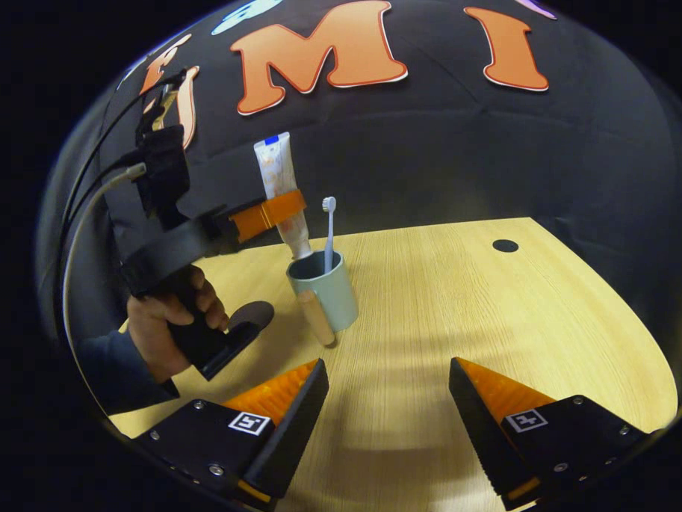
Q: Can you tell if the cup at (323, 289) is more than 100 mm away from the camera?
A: Yes.
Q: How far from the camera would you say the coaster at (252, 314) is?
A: I'd estimate 405 mm.
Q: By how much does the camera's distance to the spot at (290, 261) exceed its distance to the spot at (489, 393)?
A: Close to 480 mm.
